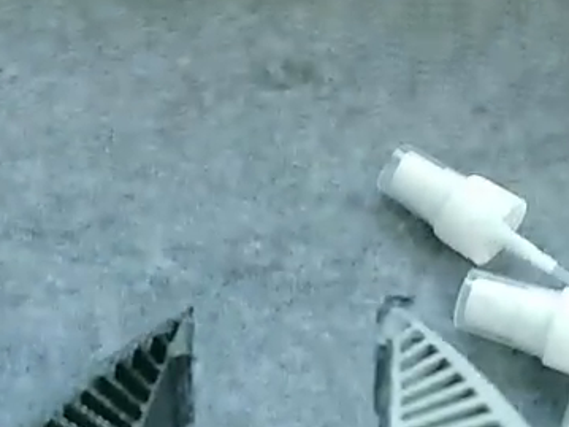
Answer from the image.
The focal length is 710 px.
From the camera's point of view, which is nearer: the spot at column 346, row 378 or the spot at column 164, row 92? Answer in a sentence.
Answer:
Between the spot at column 346, row 378 and the spot at column 164, row 92, the one closer to the camera is the spot at column 346, row 378.
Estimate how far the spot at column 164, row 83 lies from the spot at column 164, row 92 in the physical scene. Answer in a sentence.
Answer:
The estimated distance from the spot at column 164, row 83 to the spot at column 164, row 92 is 0.5 cm.
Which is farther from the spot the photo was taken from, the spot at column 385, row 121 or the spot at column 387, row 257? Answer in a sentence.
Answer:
In this photo, of the spot at column 385, row 121 and the spot at column 387, row 257, the more distant one is the spot at column 385, row 121.
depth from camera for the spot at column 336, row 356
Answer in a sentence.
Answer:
By my estimate, the spot at column 336, row 356 is 20.9 cm from the camera.
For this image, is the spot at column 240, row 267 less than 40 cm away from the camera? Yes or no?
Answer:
yes
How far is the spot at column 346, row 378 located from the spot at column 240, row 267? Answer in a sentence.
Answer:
The 3D distance between the spot at column 346, row 378 and the spot at column 240, row 267 comes to 5.0 cm.
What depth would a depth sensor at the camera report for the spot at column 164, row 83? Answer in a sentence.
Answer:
The spot at column 164, row 83 is at a depth of 28.5 cm.
